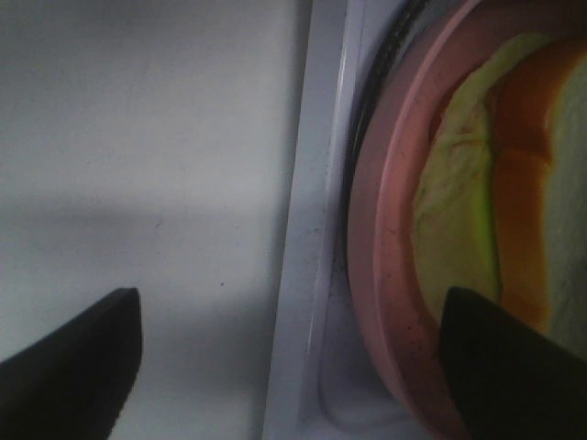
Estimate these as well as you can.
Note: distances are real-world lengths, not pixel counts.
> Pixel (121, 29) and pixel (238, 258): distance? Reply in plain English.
The distance separating pixel (121, 29) and pixel (238, 258) is roughly 4.4 in.
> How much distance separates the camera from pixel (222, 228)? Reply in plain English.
In this image, the depth of pixel (222, 228) is roughly 8.5 in.
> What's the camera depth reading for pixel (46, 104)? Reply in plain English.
Relative to the camera, pixel (46, 104) sits at a depth of 6.9 in.
